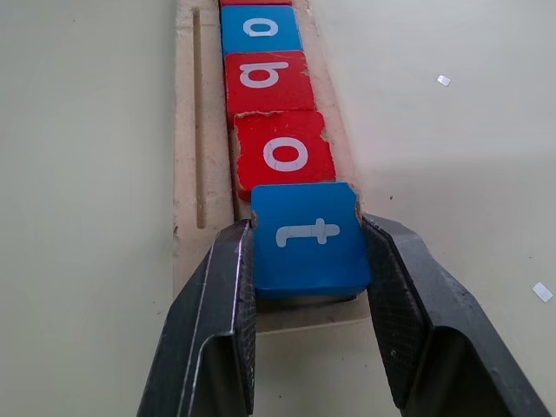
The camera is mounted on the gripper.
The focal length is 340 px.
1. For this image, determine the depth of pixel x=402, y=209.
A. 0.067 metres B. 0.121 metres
B
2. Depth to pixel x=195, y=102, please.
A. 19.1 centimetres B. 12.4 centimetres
B
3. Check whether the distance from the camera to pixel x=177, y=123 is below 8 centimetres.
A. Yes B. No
B
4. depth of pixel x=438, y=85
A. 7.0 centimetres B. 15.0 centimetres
B
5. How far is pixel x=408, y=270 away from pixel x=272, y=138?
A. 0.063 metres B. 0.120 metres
A
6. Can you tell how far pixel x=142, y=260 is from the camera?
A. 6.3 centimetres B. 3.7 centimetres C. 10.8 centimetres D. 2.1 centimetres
C
